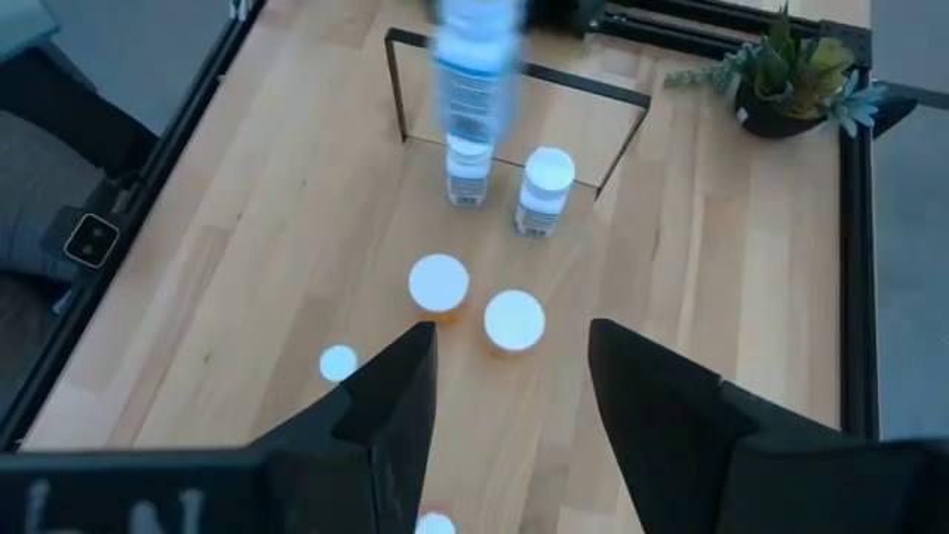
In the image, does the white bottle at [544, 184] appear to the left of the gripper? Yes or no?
no
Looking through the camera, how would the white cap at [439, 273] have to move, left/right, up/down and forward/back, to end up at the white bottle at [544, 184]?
81 mm to the right, 68 mm up, 7 mm forward
